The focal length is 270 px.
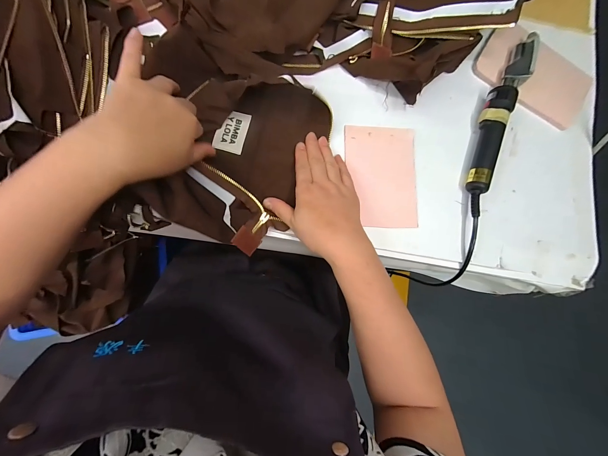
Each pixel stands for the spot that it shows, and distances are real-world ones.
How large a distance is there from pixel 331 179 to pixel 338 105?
0.129 meters

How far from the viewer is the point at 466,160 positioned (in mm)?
400

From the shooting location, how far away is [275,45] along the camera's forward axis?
0.351 meters

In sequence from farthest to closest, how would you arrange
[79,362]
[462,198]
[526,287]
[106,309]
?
[106,309]
[526,287]
[462,198]
[79,362]

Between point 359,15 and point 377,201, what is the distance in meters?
0.268

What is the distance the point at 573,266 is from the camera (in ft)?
1.310

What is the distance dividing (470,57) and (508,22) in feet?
0.197

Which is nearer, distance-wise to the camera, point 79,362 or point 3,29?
point 79,362

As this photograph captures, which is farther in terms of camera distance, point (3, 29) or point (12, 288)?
point (3, 29)

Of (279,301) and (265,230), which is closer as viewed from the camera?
(265,230)

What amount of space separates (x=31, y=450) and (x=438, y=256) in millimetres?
445

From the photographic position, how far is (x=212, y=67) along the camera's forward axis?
34.2cm

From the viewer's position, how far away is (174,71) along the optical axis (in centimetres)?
31.7

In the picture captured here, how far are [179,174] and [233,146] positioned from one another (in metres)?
0.100

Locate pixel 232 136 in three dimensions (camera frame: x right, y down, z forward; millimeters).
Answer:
(-100, -127, 371)

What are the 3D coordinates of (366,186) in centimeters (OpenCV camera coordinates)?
(8.9, -5.9, 38.3)

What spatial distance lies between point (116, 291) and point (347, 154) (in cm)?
54.3

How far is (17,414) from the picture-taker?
0.165 metres

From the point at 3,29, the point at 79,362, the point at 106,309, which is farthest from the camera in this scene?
the point at 106,309

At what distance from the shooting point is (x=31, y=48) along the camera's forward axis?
0.271 meters

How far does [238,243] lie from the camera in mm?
338

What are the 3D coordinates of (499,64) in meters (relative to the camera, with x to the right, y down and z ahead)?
(0.305, -0.255, 0.415)

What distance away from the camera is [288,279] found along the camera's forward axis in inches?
20.10
